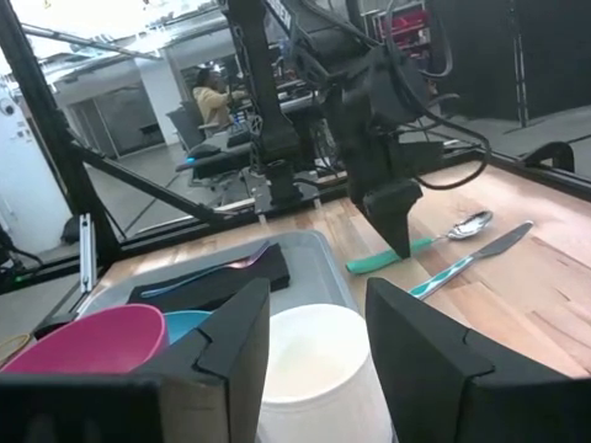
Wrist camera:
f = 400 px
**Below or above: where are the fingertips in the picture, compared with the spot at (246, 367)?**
The fingertips appear above the spot at (246, 367) in the picture.

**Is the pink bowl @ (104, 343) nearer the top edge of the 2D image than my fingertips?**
No.

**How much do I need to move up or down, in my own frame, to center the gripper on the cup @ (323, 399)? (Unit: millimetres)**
107 mm down.

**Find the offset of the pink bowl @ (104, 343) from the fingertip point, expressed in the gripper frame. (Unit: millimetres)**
172 mm left, 177 mm down and 207 mm forward, gripper frame.

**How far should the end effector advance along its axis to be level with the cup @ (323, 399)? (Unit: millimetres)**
The cup @ (323, 399) is 70 mm ahead.

